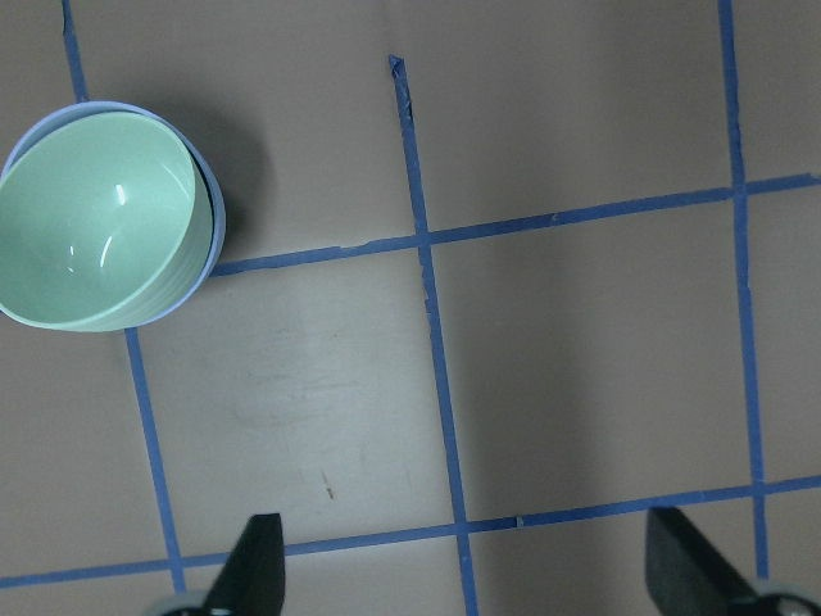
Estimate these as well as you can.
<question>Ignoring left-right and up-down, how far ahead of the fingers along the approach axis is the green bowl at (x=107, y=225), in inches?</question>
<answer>12 inches</answer>
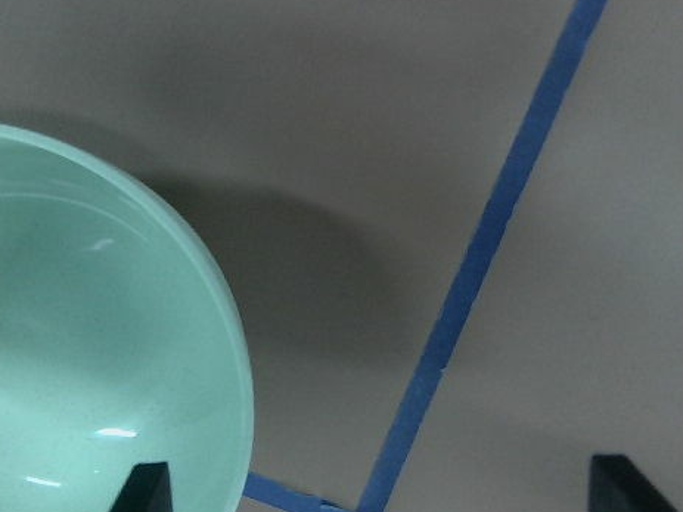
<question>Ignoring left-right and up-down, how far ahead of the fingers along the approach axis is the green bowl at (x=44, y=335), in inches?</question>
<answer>3 inches</answer>
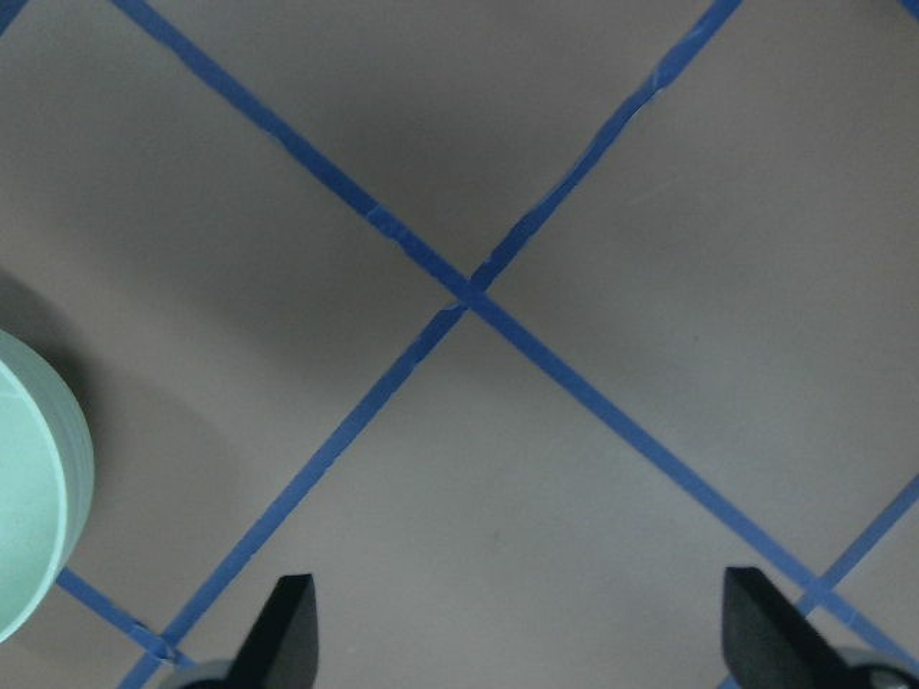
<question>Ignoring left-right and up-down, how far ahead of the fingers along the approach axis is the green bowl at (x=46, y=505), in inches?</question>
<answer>5 inches</answer>
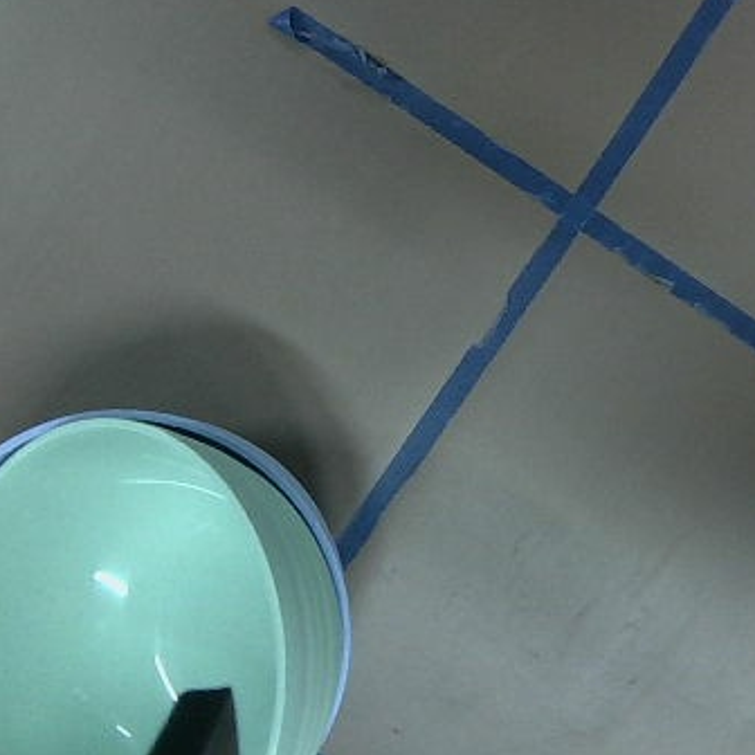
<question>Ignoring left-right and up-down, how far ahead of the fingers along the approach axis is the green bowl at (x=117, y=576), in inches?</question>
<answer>9 inches</answer>
